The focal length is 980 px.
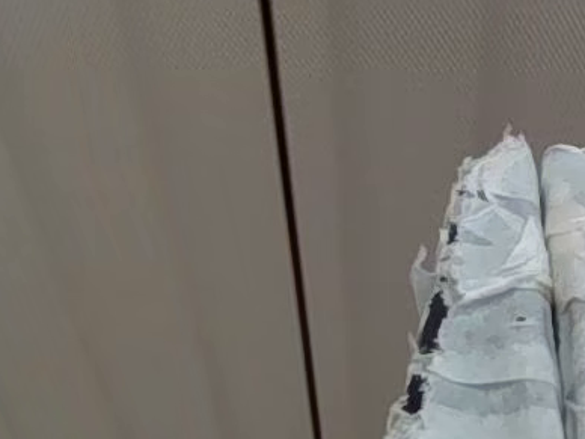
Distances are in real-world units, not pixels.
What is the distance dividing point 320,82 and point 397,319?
0.105m

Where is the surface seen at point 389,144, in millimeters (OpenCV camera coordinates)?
(30, -23, 297)

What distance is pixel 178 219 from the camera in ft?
1.050

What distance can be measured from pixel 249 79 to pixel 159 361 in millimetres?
131

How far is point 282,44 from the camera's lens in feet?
0.899

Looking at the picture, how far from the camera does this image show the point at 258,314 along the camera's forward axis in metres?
0.350

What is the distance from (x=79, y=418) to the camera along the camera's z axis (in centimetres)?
39.6

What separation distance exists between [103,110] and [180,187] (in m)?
0.034

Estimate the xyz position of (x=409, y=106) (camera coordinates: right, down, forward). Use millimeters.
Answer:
(35, -33, 286)

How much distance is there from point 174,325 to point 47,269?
0.047 metres

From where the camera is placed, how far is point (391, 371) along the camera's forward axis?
1.221 feet

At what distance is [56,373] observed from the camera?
37.6 centimetres

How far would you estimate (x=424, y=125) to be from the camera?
0.953 feet

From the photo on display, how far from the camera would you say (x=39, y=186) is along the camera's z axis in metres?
0.313

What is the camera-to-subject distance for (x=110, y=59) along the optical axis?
27.9 centimetres

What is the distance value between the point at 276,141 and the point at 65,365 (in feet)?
0.431

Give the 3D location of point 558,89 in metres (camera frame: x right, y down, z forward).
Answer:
(0.078, -0.038, 0.279)

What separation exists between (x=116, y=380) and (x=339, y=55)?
16.7 cm
